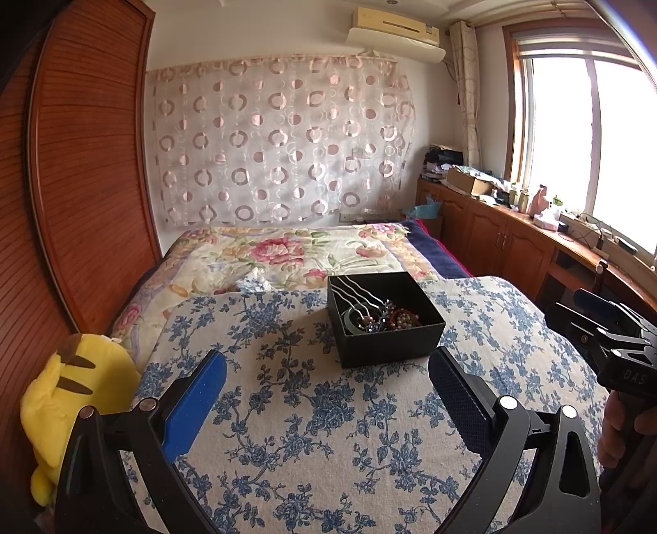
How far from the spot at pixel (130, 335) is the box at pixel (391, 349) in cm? 71.9
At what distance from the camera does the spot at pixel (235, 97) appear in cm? 152.8
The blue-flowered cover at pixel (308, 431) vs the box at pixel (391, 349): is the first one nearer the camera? Yes
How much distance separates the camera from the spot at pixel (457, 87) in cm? 170.2
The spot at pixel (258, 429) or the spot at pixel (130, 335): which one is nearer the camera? spot at pixel (258, 429)
